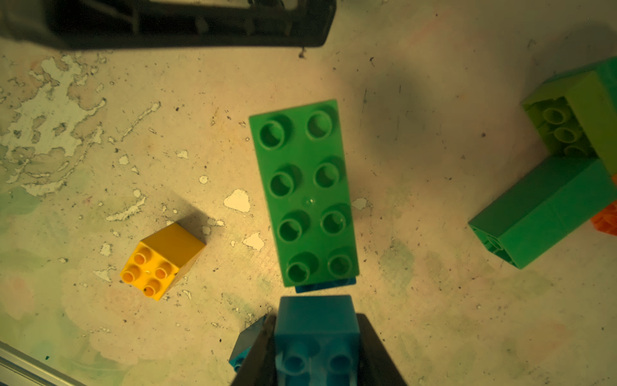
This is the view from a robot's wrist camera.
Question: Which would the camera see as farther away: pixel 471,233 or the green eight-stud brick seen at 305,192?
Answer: Pixel 471,233 lies farther out.

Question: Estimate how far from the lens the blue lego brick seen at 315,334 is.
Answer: 3.0 inches.

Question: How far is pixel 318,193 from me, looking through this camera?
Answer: Around 3.1 inches.

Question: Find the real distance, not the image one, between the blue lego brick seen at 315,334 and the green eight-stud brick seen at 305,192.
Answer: It comes to 1.8 inches.

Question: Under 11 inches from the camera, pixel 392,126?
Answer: Yep.

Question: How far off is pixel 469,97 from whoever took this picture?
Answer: Looks like 6.5 inches.

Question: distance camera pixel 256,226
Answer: The depth is 7.3 inches.

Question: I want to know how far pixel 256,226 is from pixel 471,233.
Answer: Approximately 7.3 inches.

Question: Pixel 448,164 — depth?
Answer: It's about 6.9 inches away.

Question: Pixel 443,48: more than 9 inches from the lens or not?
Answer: Nope.

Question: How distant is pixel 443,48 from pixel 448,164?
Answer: ~3.1 inches

